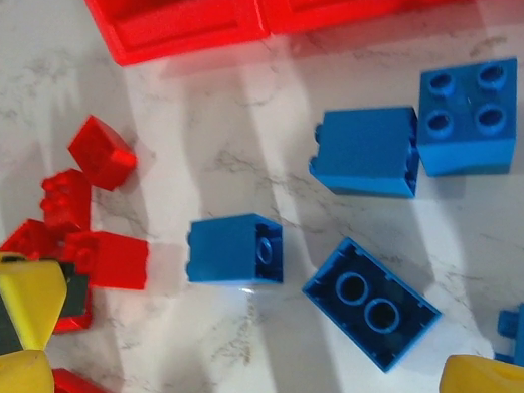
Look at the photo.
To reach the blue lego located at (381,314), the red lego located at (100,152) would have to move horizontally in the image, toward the right.
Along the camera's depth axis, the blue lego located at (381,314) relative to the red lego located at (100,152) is closer.
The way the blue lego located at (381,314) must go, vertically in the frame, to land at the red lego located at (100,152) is up.
